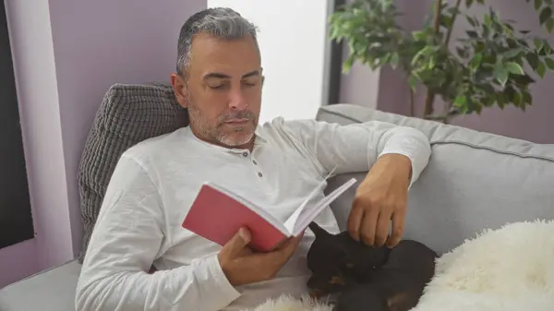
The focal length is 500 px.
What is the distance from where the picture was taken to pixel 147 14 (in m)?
1.31

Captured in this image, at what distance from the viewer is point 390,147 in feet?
3.98

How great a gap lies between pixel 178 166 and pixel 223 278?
30cm

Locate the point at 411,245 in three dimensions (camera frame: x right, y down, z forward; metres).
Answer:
(0.29, 0.19, 1.08)

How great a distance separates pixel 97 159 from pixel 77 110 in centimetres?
13

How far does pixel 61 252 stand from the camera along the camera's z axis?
1.29 metres

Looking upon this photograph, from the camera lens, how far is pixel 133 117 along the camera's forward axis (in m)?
1.14

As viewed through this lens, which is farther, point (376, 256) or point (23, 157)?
point (23, 157)

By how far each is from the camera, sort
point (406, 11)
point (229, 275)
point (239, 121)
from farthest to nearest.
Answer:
point (406, 11)
point (239, 121)
point (229, 275)

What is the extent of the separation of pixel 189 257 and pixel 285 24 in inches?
60.6

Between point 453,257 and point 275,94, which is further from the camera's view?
point 275,94

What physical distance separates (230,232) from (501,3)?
180 centimetres

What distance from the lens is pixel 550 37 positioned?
2.04 m

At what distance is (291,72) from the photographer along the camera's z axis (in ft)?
7.95

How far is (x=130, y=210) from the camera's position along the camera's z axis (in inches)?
39.6

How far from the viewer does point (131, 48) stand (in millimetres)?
1291

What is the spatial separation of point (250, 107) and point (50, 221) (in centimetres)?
61

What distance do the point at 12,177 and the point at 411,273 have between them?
968 millimetres

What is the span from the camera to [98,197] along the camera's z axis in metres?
1.18

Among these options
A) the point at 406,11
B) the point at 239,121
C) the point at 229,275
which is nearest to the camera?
the point at 229,275

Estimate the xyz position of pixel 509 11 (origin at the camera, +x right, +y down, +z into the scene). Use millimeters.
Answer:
(992, -615, 2133)

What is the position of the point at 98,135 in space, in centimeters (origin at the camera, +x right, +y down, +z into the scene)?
(-42, -5, 116)
